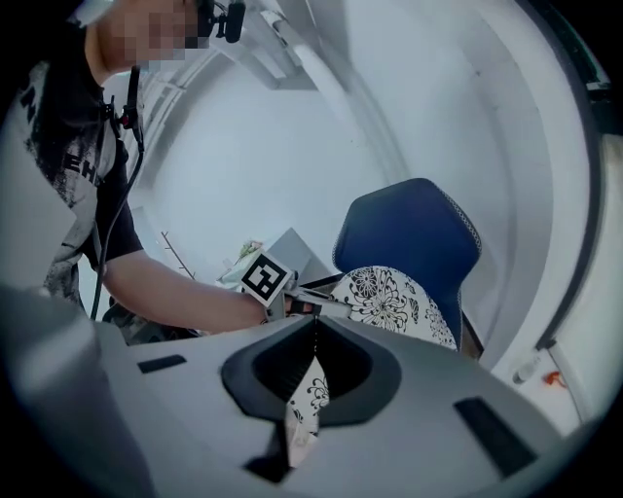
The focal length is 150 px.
Q1. How far into the scene is the spot at (215, 276), counting from the camera?
A1. around 2.10 m

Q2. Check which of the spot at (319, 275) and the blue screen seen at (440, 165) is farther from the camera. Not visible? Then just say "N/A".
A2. N/A

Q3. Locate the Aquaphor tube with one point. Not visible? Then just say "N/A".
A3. N/A

Q4. Could you check which is nearer to the camera, the spot at (319, 243) or the chair seen at (419, 233)? Not visible? Then just say "N/A".
A4. the chair seen at (419, 233)

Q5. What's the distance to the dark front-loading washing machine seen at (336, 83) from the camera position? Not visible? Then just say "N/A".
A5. N/A

Q6. I want to know how far the spot at (217, 122) is from the camera.
A6. around 1.15 m

